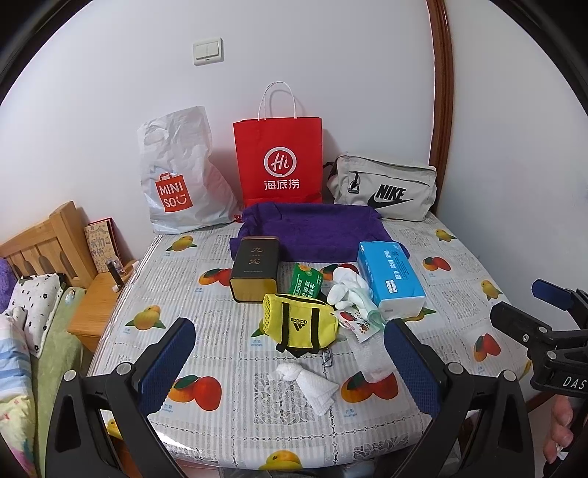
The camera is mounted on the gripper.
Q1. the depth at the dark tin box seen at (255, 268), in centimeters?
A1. 37.1 cm

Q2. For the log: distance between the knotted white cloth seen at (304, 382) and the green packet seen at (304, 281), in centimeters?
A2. 16.0 cm

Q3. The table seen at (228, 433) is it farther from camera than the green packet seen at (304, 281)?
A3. no

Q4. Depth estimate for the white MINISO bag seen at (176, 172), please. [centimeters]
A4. 45.4 cm

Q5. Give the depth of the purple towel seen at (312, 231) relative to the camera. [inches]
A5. 22.3 in

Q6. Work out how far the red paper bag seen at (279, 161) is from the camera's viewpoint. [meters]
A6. 0.558 m

